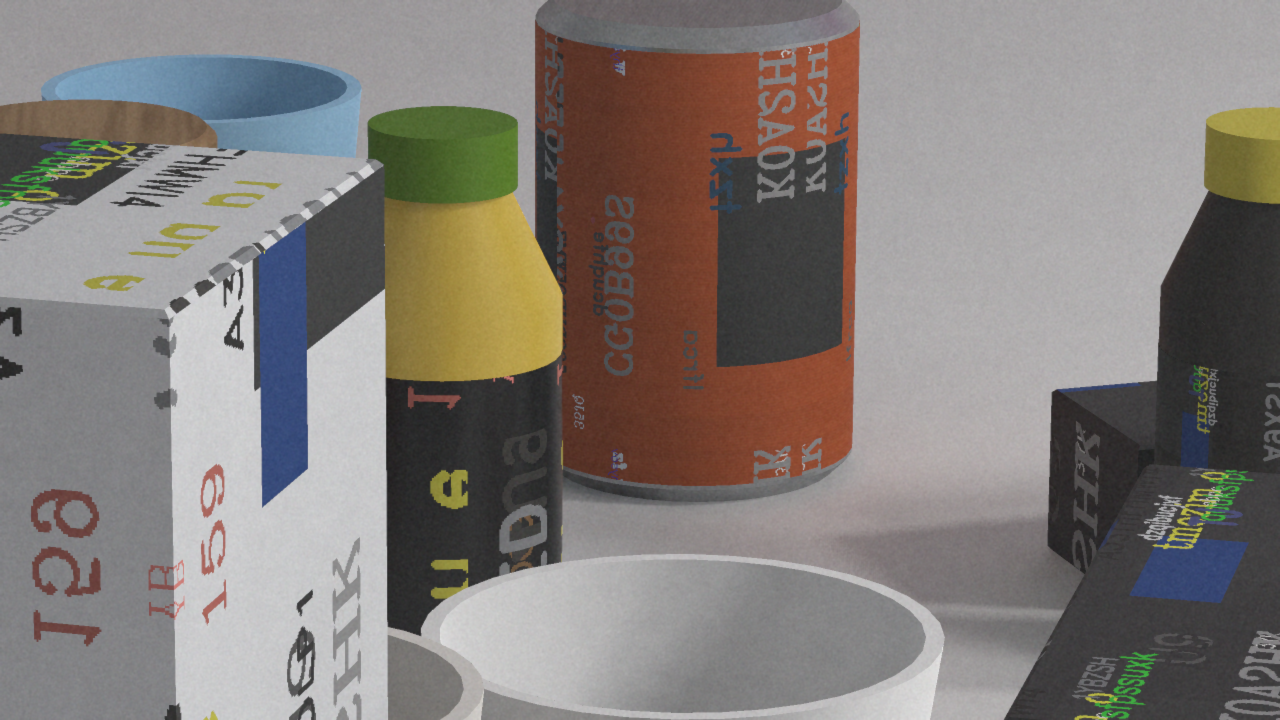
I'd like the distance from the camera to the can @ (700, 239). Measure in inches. 46.7
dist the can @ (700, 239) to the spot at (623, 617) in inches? 12.1
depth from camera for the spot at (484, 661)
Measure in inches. 34.2
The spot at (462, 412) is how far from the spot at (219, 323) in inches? 19.0
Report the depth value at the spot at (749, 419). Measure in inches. 47.2
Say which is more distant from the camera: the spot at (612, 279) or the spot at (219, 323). spot at (612, 279)
